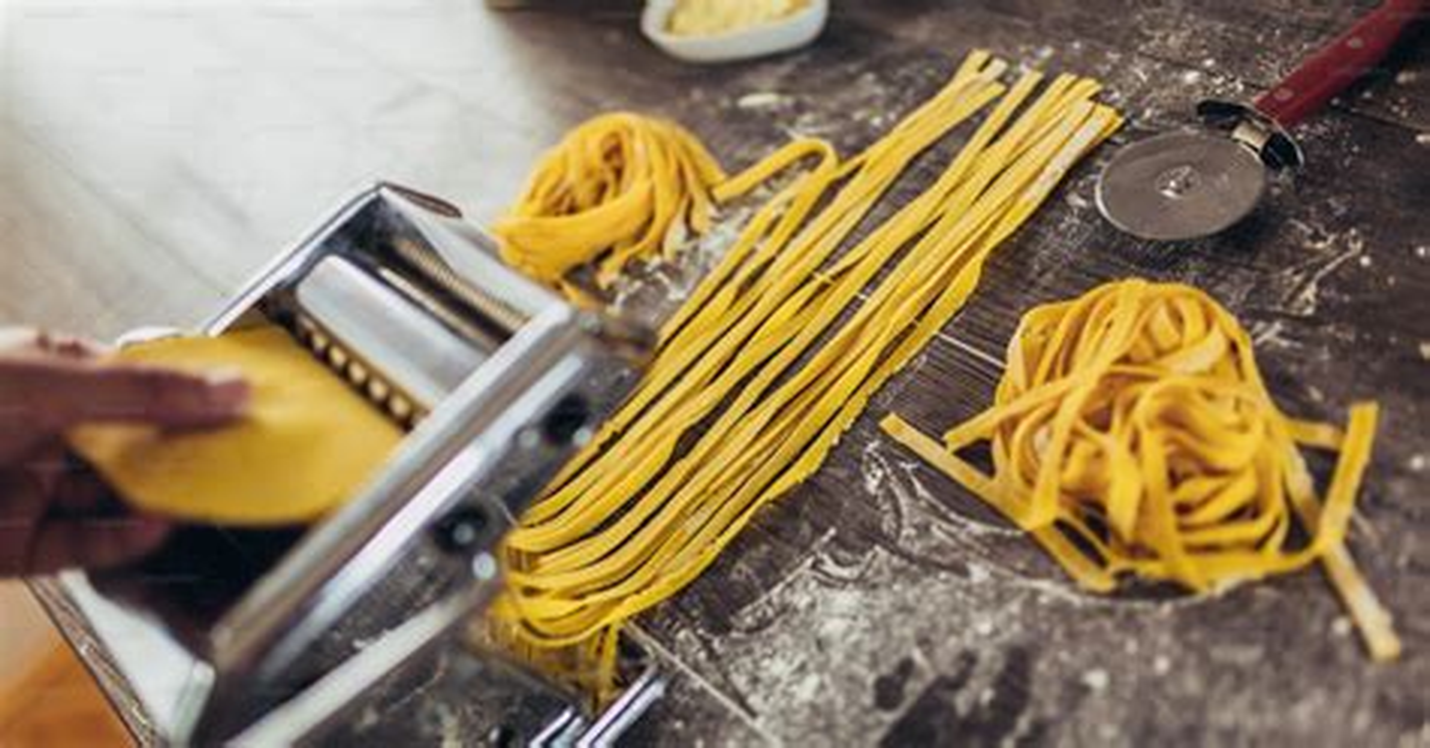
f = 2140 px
- Which is closer: the pasta cutter wheel at x=1181, y=185, the yellow pasta dough sheet at x=251, y=450?
- The yellow pasta dough sheet.
